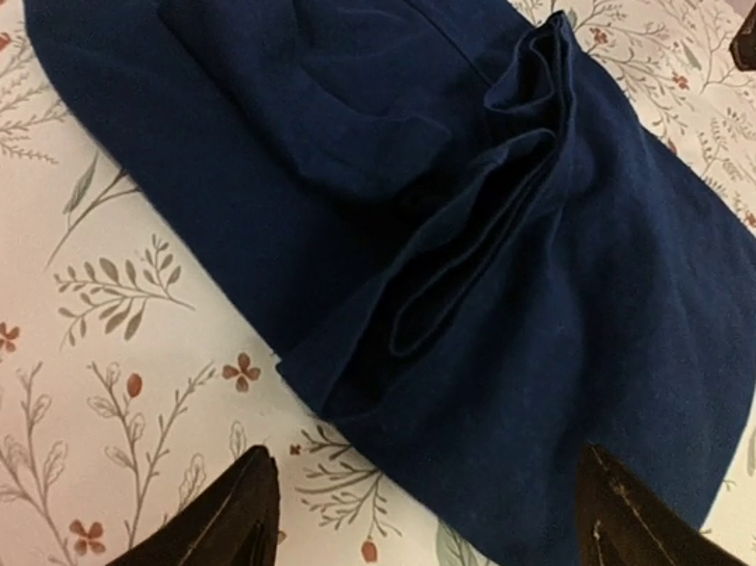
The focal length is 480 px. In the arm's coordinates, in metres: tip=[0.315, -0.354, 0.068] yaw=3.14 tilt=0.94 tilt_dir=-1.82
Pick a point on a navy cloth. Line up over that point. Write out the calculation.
Navy cloth: at (488, 278)
Going straight down, the gripper lands at: (370, 461)
Error right in the picture ≈ 0.038 m
Error up in the picture ≈ 0.065 m
Picture right, in the arm's axes = (cos(yaw), sin(yaw)) = (cos(3.14), sin(3.14)) = (-1.000, 0.002)
Picture up, in the arm's axes = (-sin(yaw), cos(yaw)) = (-0.002, -1.000)
Move = error right × picture right + error up × picture up = 0.038 × (-1.000, 0.002) + 0.065 × (-0.002, -1.000) = (-0.038, -0.065) m
Target = tip + move = (0.315, -0.354) + (-0.038, -0.065) = (0.277, -0.419) m
Distance to move = √((-0.038)² + (-0.065)²) = 0.075 m
Lined up already (within 0.02 m)? 0.075 ≥ 0.02, so no
